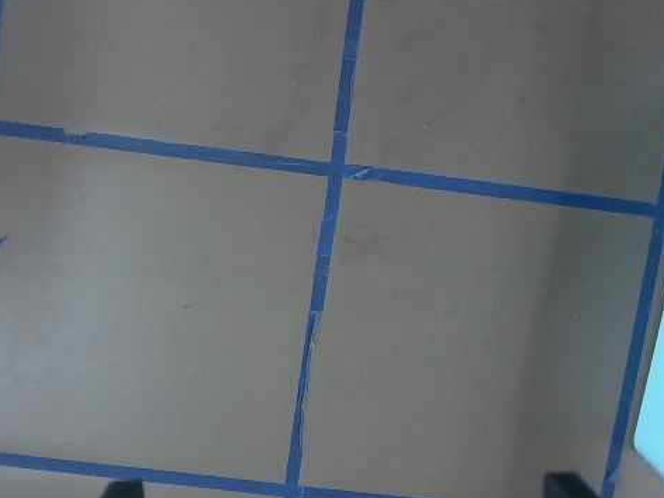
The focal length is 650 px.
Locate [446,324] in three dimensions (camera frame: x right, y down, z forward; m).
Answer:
(0.083, 0.055, 0.480)

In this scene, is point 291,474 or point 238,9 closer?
point 238,9

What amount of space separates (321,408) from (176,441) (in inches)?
4.31

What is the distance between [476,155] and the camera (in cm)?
46.7

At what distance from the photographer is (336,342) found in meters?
0.475

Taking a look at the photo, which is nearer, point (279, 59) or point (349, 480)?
point (279, 59)

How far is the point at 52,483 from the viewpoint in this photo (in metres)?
0.470

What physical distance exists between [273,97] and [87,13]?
0.138 metres

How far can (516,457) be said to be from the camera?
496 mm

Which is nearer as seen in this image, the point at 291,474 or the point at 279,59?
the point at 279,59

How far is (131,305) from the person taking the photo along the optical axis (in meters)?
0.460

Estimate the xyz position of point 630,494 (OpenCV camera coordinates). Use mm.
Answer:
(227, 187, 506)

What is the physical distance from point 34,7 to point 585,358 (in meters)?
0.464

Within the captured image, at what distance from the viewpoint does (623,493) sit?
505 millimetres

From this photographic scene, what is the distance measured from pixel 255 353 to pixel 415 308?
121 mm

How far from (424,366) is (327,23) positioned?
0.254 meters

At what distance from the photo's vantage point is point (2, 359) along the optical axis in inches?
17.99

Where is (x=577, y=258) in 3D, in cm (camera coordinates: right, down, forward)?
(17.8, 0.7, 48.2)

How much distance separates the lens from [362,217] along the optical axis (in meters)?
0.466

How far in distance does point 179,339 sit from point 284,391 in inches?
3.38

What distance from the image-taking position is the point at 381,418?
19.06 inches
